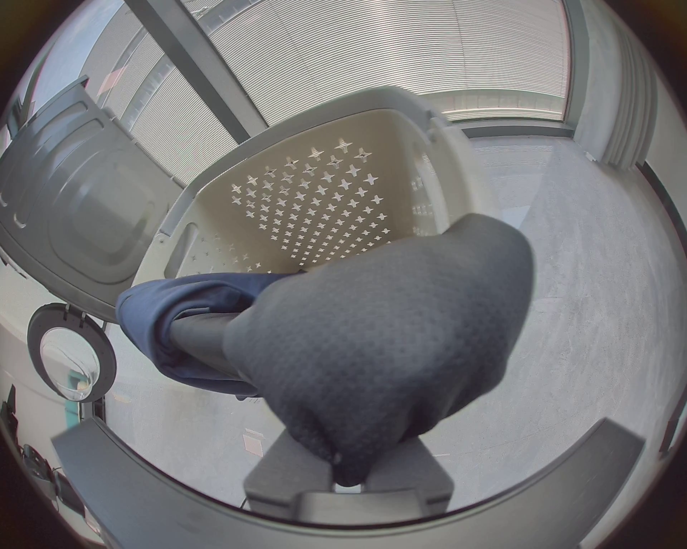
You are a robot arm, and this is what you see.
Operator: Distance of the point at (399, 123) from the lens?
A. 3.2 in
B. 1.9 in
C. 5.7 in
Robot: C.
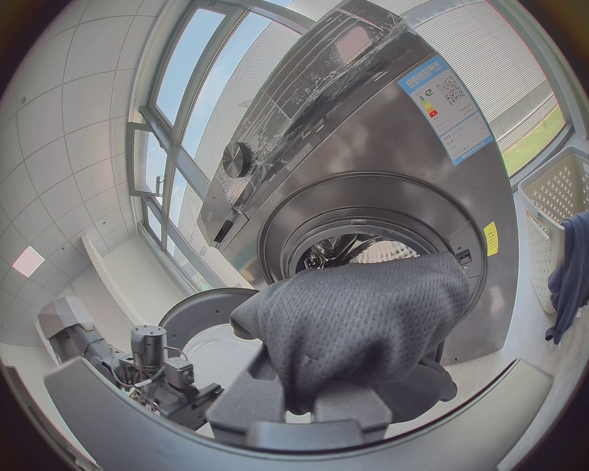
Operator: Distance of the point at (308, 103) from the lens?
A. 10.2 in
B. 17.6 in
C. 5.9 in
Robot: C.
